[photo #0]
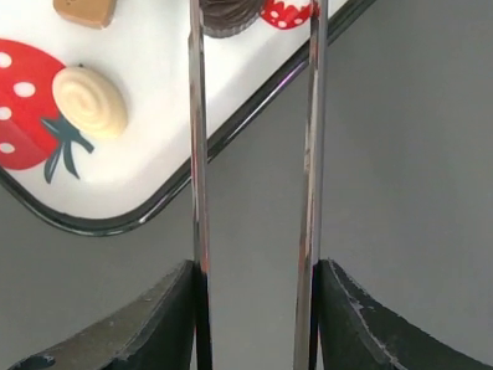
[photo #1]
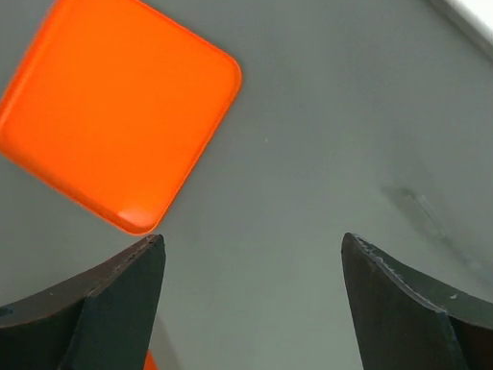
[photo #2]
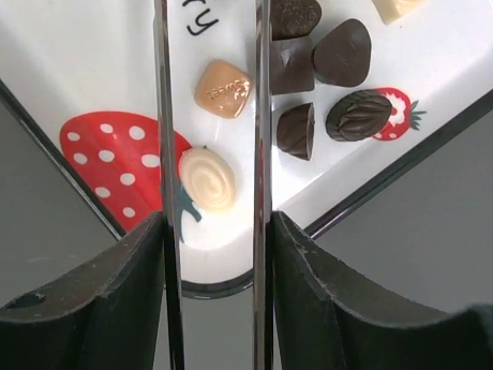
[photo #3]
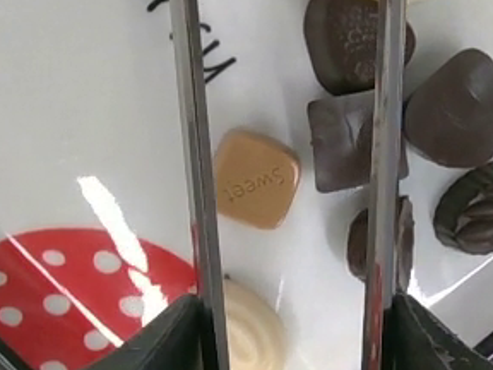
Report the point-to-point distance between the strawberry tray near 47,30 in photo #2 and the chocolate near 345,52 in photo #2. 15.0 centimetres
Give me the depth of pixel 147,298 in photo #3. 21.1 centimetres
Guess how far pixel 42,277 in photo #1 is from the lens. 35.5 centimetres
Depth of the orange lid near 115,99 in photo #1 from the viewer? 34.0 centimetres
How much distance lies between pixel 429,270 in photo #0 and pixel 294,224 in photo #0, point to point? 7.9 centimetres
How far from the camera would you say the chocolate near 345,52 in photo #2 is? 21.3 centimetres
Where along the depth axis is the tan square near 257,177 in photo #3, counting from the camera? 20.3 centimetres
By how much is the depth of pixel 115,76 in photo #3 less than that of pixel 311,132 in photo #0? 4.6 centimetres
